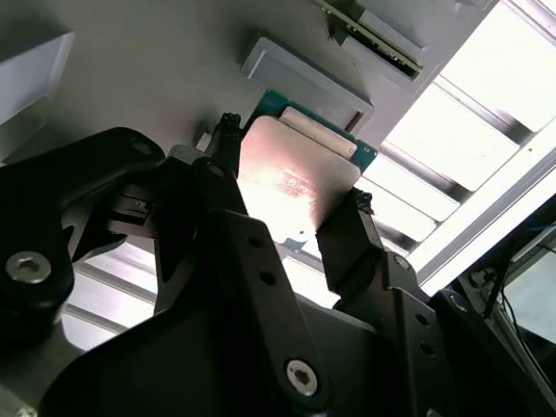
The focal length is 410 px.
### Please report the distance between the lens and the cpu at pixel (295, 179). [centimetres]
14.3 cm.

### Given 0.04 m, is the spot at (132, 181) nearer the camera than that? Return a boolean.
False

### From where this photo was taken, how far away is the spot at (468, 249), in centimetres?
24.2 cm.

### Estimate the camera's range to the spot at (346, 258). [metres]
0.136 m.

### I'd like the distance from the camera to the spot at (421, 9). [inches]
6.5 in.

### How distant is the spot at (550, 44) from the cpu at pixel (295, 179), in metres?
0.133 m.

